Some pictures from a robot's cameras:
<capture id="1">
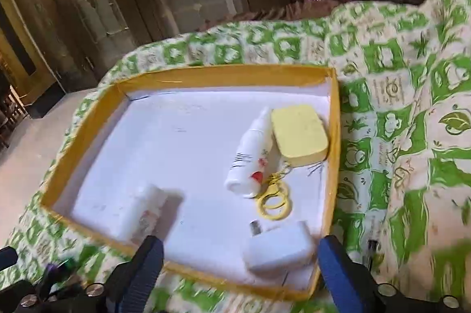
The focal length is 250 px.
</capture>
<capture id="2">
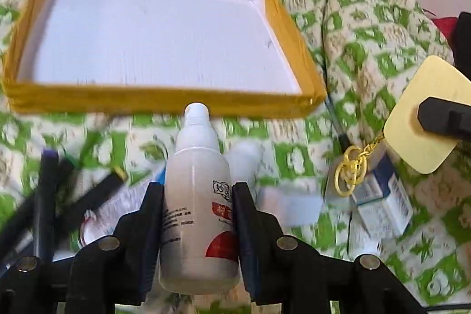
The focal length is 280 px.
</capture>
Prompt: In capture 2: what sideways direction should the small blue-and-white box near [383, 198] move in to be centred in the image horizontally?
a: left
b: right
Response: a

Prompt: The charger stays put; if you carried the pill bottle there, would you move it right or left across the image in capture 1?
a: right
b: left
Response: a

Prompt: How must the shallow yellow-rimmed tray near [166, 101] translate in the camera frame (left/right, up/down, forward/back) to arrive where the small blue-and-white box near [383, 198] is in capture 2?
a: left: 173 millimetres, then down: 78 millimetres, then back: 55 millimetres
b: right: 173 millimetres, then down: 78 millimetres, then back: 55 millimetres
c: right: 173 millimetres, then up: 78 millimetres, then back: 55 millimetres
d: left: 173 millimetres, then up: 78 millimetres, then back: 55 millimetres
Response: b

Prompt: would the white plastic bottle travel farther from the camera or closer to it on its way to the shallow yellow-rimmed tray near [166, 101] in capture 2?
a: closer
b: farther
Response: b

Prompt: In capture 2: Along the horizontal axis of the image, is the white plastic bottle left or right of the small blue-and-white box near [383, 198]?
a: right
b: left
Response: b

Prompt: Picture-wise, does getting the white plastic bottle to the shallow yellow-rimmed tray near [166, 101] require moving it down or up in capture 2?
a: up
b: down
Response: a

